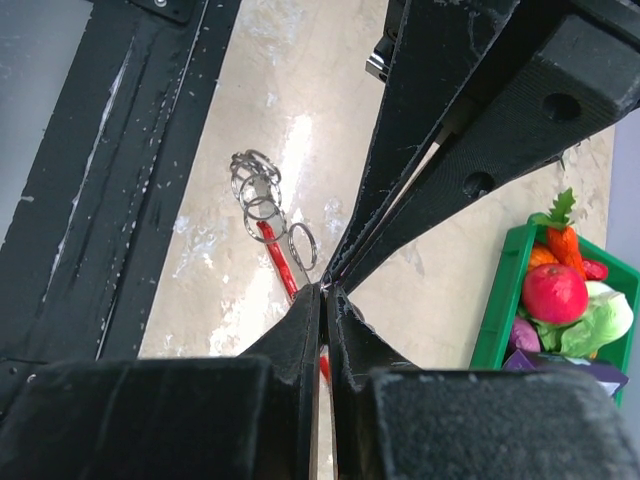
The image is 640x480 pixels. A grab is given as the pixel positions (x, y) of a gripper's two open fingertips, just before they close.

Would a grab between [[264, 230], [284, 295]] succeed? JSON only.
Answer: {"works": true}

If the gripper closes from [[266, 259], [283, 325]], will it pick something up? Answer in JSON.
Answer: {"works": false, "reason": "slips"}

